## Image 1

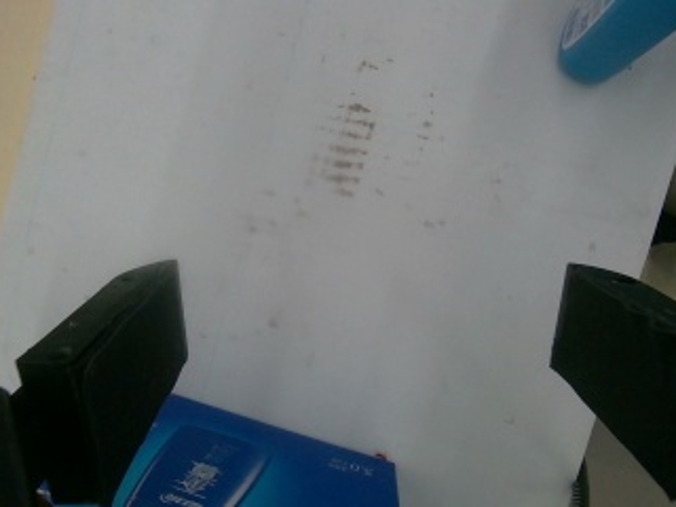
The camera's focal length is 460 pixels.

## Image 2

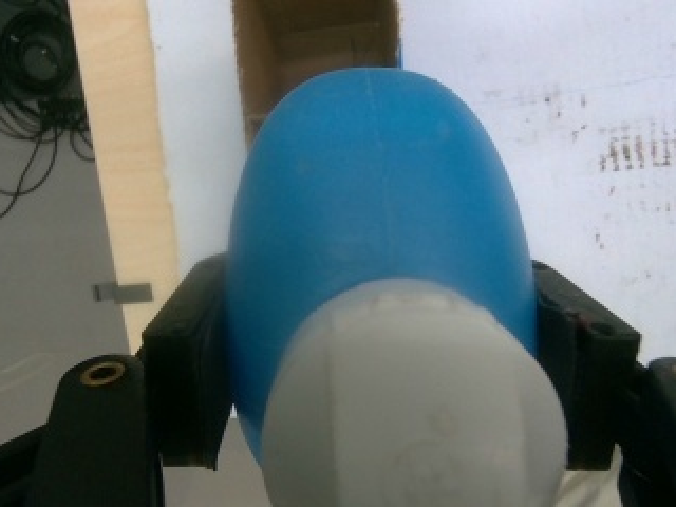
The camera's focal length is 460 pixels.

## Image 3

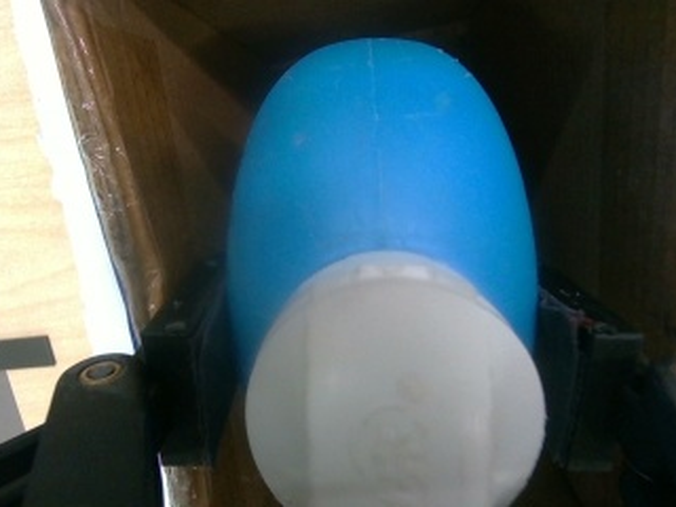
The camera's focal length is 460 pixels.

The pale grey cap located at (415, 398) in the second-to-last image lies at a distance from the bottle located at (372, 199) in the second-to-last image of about 35 millimeters.
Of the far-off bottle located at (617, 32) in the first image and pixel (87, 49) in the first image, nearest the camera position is the far-off bottle located at (617, 32) in the first image.
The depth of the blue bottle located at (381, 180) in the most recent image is 76 millimeters.
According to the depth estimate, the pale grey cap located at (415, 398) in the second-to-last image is 55 millimeters from the camera.
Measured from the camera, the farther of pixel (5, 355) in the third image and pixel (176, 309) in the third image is pixel (5, 355) in the third image.
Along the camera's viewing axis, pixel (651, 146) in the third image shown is 83 millimeters out.
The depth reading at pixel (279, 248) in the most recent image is 77 millimeters.
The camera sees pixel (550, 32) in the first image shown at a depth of 354 millimeters.
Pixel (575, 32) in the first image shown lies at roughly 326 millimeters from the camera.
